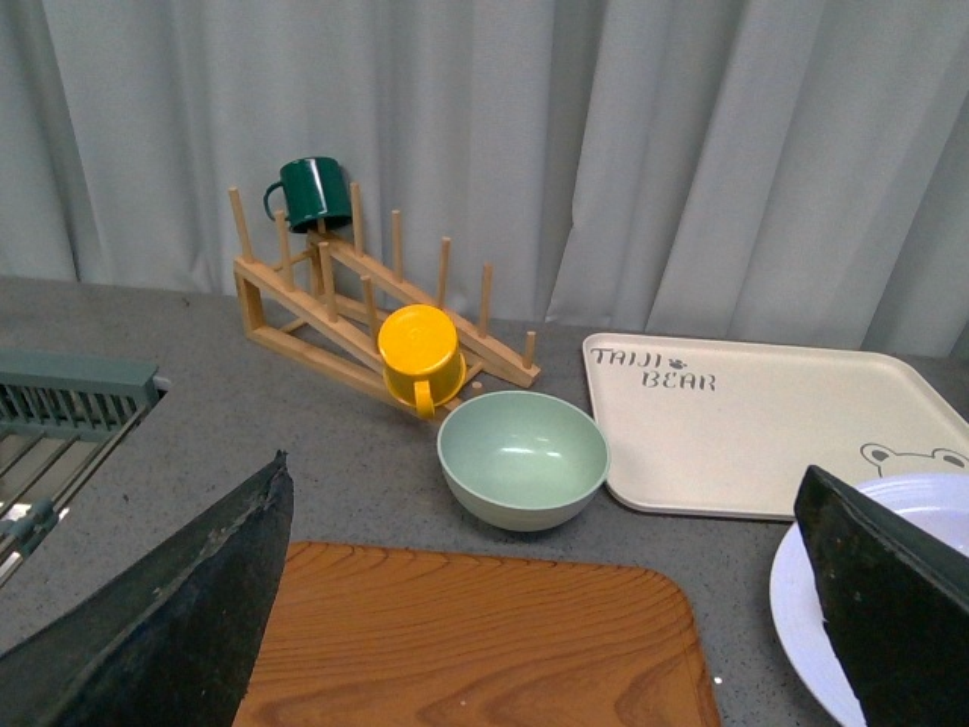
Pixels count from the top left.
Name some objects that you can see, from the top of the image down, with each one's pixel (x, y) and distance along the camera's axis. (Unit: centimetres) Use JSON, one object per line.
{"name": "dark green mug", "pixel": [314, 188], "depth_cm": 66.2}
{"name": "wooden mug rack", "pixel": [302, 280], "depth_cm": 71.1}
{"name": "yellow mug", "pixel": [418, 344], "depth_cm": 50.8}
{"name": "gray dish rack", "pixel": [62, 415], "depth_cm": 63.6}
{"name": "beige bear tray", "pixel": [692, 427], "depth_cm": 60.0}
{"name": "green bowl", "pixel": [517, 461], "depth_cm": 53.0}
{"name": "brown wooden board", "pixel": [368, 636], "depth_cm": 38.1}

